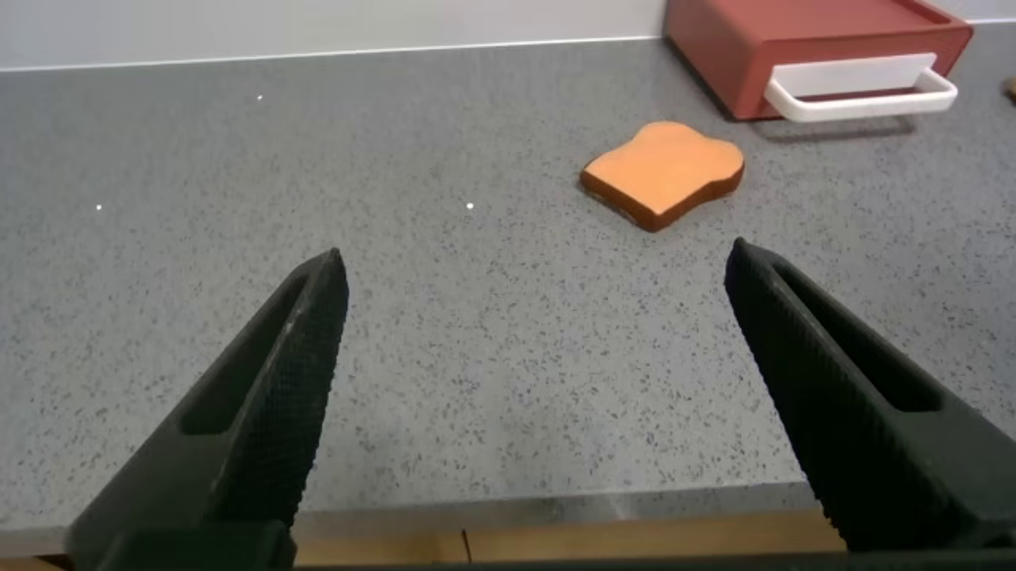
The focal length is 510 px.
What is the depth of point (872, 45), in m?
0.445
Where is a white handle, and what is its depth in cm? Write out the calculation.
Position in the image: (848, 76)
Edges: (765, 96), (949, 81)
Span in pixels = √((949 − 765)² + (96 − 81)²) = 185 px
Actual span ≈ 15.6 cm
Depth = focal length × actual span / span in pixels = 510 × 15.6 / 185 = 43.0 cm
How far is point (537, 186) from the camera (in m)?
0.433
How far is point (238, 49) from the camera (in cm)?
63.0
